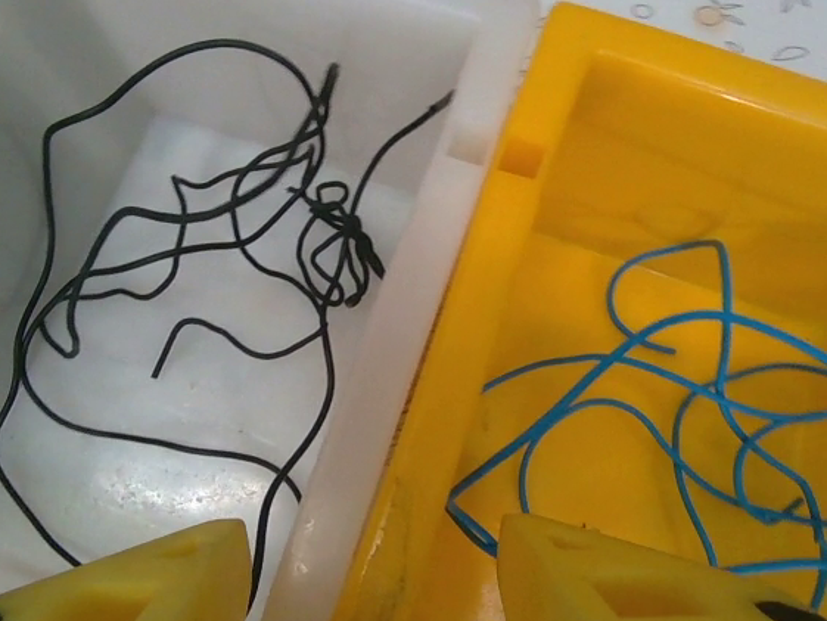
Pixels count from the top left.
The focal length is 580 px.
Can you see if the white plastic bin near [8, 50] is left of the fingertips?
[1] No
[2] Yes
2
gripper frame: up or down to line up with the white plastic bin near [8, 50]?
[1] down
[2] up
2
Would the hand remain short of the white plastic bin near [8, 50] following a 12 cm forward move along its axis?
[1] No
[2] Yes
1
